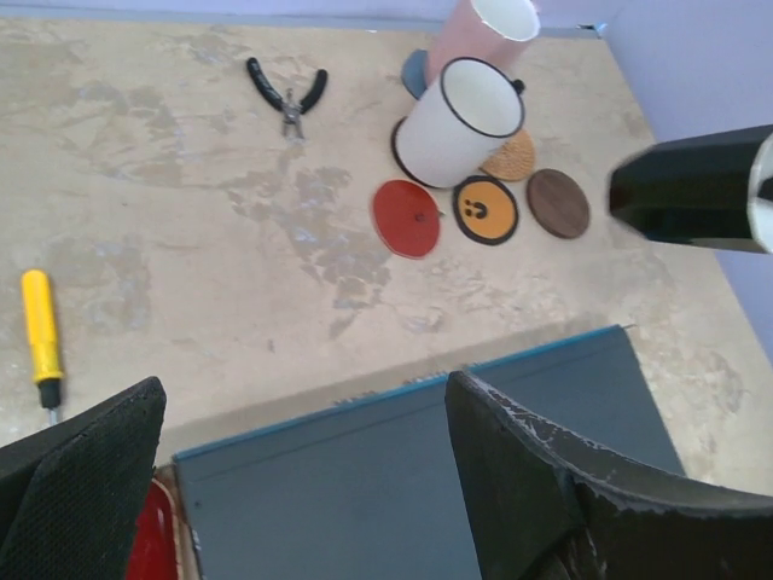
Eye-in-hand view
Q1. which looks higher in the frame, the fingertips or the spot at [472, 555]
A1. The fingertips.

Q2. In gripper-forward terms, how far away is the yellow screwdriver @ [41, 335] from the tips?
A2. 13.8cm.

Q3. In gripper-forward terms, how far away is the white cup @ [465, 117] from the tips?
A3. 36.4cm.

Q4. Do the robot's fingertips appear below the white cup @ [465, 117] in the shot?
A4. Yes.

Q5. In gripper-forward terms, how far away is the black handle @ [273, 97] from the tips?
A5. 39.7cm.

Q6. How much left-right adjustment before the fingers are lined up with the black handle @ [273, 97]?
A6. Left: 5.2cm.

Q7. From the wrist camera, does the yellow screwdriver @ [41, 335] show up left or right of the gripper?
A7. Left.

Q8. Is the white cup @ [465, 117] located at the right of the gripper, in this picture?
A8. Yes.

